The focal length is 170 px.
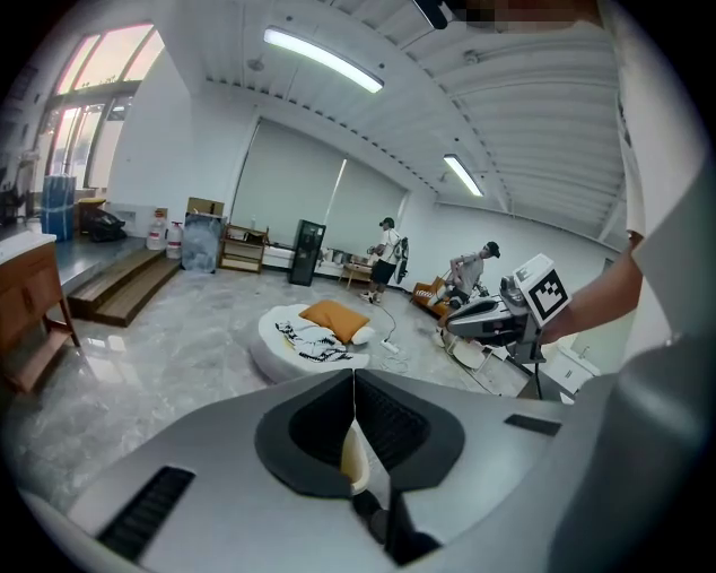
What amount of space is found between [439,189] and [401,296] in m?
3.03

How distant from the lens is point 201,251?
182.8cm

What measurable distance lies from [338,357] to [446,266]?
399.6 centimetres

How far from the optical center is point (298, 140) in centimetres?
245.1

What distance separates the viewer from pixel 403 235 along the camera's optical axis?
4276mm

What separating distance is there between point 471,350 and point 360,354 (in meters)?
1.85

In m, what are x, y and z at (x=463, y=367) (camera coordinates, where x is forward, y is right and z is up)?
(1.986, 1.439, -1.101)

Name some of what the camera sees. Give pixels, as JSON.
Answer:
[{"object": "bin", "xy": [355, 454]}]

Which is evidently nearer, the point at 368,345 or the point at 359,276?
the point at 368,345

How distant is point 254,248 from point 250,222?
512 millimetres

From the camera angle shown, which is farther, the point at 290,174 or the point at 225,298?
the point at 290,174

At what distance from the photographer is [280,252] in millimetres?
2958

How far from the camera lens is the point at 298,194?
288.0 centimetres

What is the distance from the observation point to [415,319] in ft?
10.29

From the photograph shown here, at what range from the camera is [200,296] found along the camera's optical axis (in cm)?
148.0

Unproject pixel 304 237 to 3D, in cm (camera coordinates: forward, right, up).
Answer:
(256.7, -84.3, 76.9)

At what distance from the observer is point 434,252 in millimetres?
4419

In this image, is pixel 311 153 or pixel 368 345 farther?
pixel 311 153
